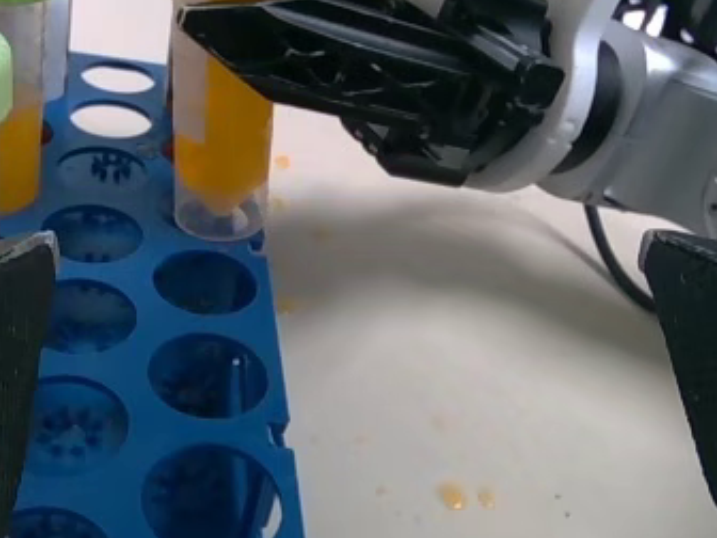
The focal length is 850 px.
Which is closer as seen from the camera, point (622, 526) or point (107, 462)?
point (107, 462)

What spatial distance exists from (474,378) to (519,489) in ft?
0.145

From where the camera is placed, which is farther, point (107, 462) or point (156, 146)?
point (156, 146)

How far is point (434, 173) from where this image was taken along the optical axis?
0.848ft

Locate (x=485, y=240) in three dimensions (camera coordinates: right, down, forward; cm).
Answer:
(5.3, -1.3, 36.1)

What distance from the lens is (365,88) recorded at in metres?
0.217

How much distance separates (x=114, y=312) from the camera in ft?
0.693

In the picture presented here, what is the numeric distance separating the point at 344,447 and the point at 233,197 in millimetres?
79

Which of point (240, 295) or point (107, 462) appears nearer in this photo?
point (107, 462)

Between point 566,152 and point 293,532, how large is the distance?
0.478 feet

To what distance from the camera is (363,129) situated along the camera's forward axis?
0.260m

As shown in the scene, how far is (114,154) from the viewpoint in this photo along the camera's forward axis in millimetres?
265

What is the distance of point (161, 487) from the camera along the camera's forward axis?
0.578 feet

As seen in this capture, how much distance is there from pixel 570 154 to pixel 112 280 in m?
0.151

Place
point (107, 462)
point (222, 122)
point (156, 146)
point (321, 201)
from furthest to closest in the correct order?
point (321, 201) > point (156, 146) > point (222, 122) > point (107, 462)

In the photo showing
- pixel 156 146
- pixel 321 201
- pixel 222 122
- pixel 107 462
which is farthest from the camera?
pixel 321 201

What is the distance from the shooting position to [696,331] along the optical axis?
94 millimetres

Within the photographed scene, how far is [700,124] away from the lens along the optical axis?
0.277 m

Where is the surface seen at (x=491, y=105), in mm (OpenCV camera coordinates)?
(37, -46, 235)

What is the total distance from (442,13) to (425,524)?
0.141 meters

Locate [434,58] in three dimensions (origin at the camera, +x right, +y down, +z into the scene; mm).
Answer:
(20, -56, 220)

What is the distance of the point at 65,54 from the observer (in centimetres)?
27.9

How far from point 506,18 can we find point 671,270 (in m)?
0.156
